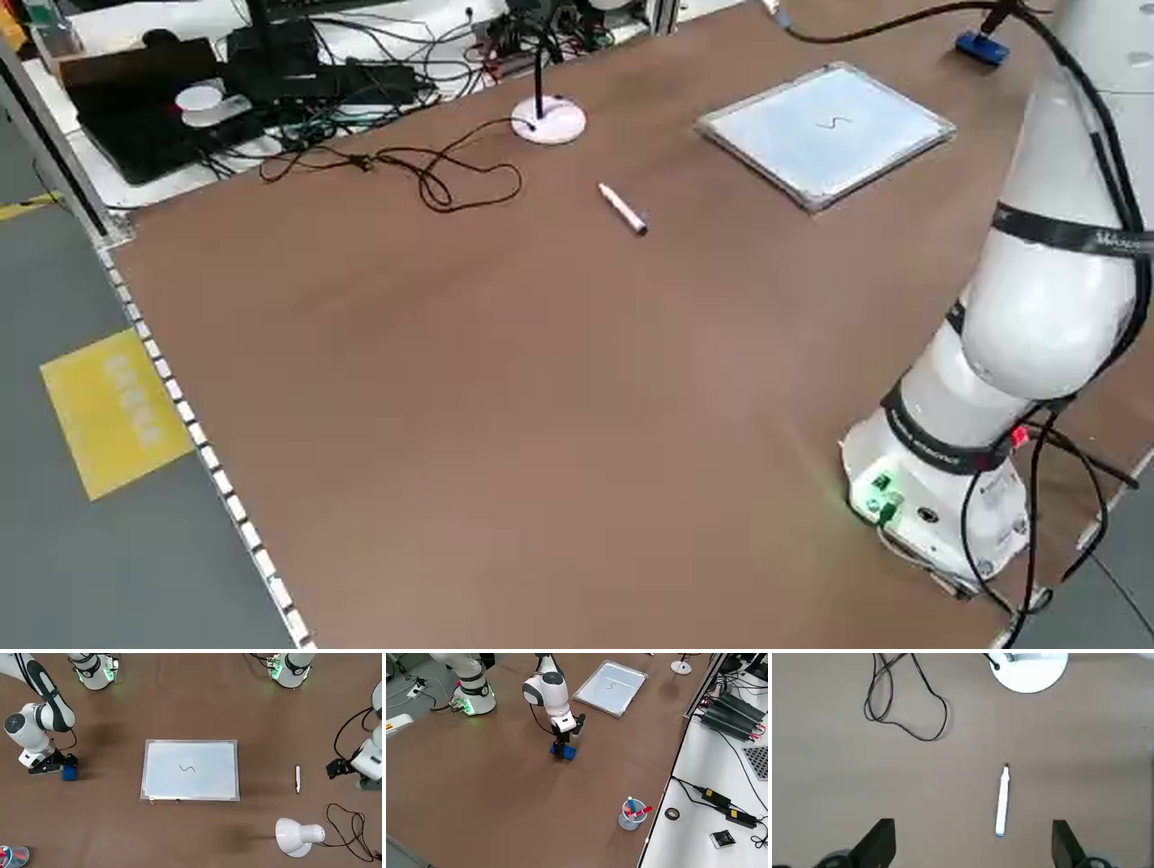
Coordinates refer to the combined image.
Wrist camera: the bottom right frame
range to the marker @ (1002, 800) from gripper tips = 13.8 inches
